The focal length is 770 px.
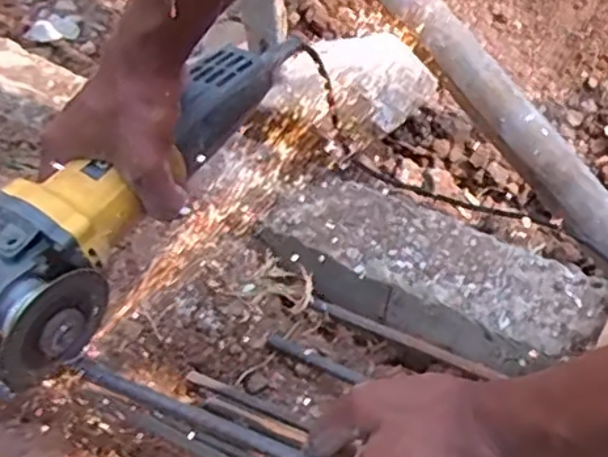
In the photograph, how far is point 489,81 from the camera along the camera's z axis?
709mm

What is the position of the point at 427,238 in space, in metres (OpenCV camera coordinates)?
(0.163, 0.014, 0.989)

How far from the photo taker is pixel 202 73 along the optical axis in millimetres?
553

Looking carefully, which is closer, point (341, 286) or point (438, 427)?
point (438, 427)

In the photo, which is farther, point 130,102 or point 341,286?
point 341,286

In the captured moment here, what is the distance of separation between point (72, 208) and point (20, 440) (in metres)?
0.135

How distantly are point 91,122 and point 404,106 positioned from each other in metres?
0.622

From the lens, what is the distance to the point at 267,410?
2.159 ft

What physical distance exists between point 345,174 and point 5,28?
28.83 inches

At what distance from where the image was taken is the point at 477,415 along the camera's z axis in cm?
37.3

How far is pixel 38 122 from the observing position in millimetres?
1207

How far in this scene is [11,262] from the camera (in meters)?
0.458

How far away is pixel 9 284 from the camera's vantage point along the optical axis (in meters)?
0.452

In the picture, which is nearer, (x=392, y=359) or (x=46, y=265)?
(x=46, y=265)

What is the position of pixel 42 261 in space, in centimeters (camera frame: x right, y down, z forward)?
(-15.0, 1.9, 46.6)

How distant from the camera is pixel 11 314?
448mm

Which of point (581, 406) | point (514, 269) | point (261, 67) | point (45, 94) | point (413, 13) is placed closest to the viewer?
point (581, 406)

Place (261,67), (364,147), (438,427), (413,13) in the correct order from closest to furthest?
(438,427), (261,67), (413,13), (364,147)

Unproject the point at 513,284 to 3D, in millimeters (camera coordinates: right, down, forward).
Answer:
(261, 70, 929)

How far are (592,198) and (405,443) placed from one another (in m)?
0.441

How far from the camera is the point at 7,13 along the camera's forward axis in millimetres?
1439

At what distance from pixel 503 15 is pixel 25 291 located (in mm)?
1021

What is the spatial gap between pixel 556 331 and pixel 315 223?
0.341 meters
